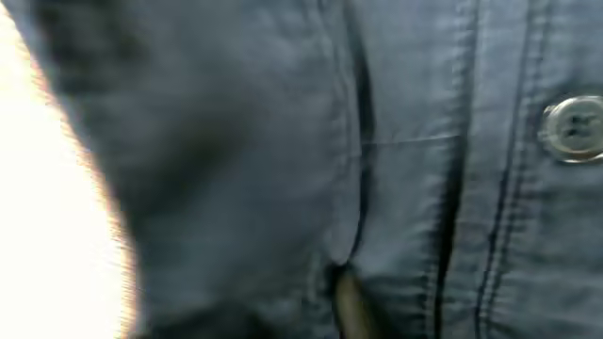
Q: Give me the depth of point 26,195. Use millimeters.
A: 109mm
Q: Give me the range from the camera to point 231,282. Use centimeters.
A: 8.4cm
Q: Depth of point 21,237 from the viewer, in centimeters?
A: 11.2cm
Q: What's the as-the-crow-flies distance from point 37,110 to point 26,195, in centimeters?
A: 3.1cm
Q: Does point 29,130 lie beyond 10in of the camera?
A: no
